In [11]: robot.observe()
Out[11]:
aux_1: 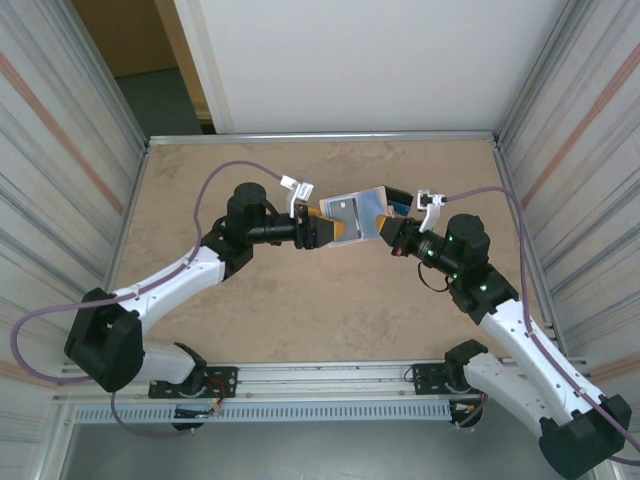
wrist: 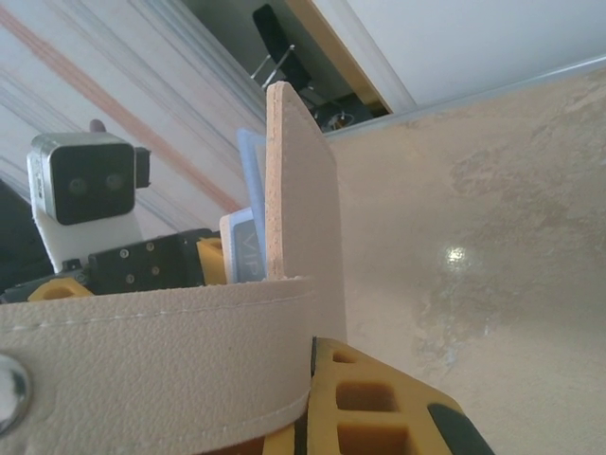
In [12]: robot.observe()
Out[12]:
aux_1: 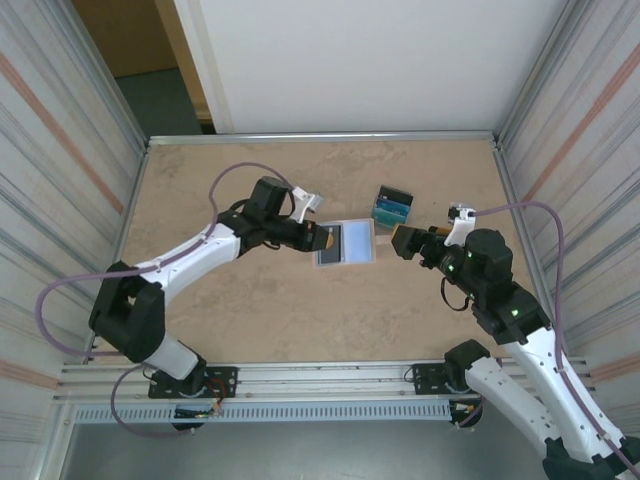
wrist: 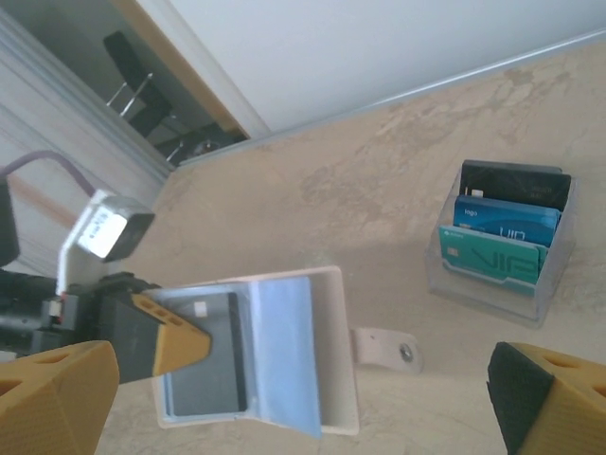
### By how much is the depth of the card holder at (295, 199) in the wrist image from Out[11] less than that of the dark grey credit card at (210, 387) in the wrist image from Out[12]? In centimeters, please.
16.2 centimetres

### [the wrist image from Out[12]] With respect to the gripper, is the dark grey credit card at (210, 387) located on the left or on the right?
left

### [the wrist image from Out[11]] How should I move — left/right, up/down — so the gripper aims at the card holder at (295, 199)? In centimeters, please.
0.2 centimetres to the left, 3.2 centimetres up

